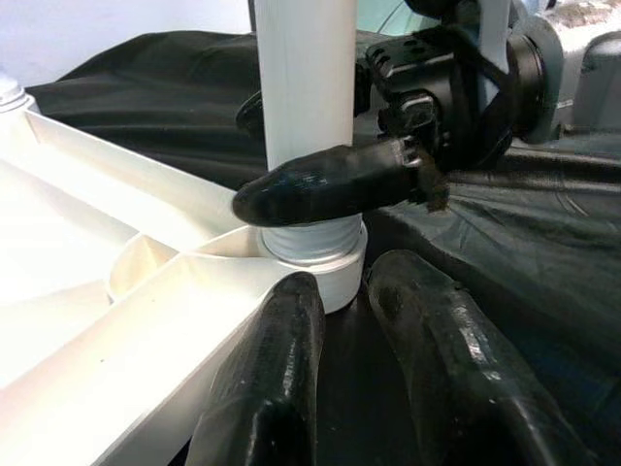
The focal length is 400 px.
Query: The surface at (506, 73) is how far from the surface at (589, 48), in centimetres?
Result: approx 4.0 centimetres
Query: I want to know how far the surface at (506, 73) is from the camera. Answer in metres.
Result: The depth is 0.147 metres.
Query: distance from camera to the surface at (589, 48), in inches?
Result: Looks like 6.1 inches.
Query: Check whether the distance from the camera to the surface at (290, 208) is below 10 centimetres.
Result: No.
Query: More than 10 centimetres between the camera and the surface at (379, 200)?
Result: Yes.
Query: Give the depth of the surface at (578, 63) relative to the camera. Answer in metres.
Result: Approximately 0.155 metres.
